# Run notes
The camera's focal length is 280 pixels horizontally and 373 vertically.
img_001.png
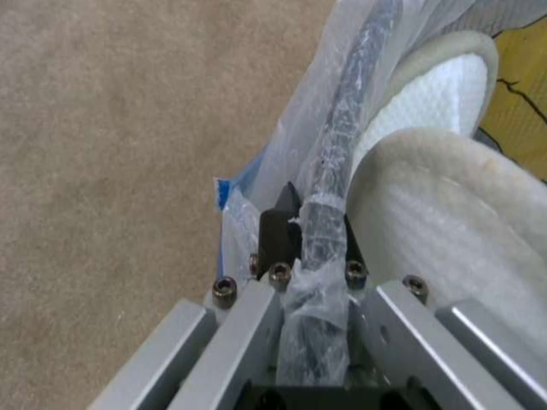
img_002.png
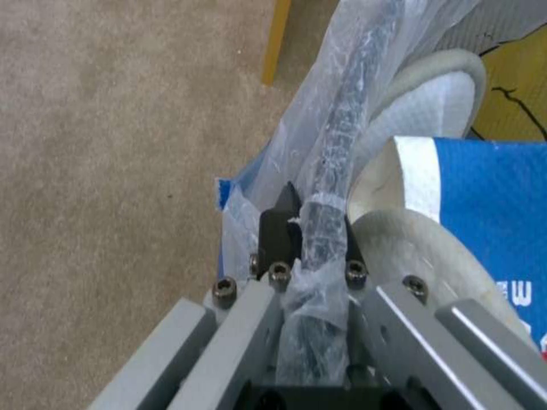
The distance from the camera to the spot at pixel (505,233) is eleven centimetres.
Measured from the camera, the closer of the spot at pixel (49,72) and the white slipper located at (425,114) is the white slipper located at (425,114).
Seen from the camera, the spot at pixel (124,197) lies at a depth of forty-two centimetres.
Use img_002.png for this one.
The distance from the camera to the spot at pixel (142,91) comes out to fifty centimetres.
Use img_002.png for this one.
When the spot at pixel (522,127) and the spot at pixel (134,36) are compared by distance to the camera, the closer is the spot at pixel (522,127).
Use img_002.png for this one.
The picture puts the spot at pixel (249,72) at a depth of fifty-seven centimetres.
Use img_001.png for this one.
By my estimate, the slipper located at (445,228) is thirteen centimetres from the camera.
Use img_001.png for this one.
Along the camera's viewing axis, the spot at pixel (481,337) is seven centimetres out.
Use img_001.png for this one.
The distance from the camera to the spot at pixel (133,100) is thirty-nine centimetres.
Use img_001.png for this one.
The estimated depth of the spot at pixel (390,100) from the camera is fifteen centimetres.
